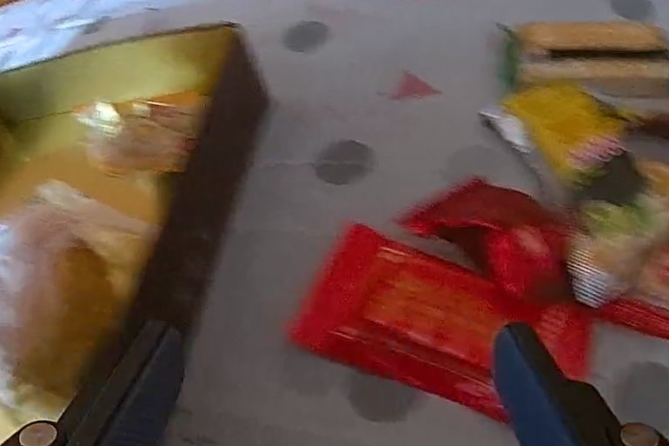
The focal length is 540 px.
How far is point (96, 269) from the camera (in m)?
0.209
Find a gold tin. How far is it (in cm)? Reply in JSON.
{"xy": [210, 203], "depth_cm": 24.6}
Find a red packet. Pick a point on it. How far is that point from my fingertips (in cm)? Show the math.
Where the fingertips would meet: at (341, 327), depth ≈ 12.9 cm
Red packet: at (419, 324), depth ≈ 19.7 cm
Ahead = object depth - fingertip depth = 19.7 - 12.9 = 6.8 cm
Right of the fingertips ≈ 3.0 cm
Down from the fingertips ≈ 1.8 cm
Straight-line distance = √(ahead² + right² + down²) = √(6.8² + 3.0² + 1.8²) = 7.6 cm
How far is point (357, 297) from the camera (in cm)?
21.3
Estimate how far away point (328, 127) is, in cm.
29.8
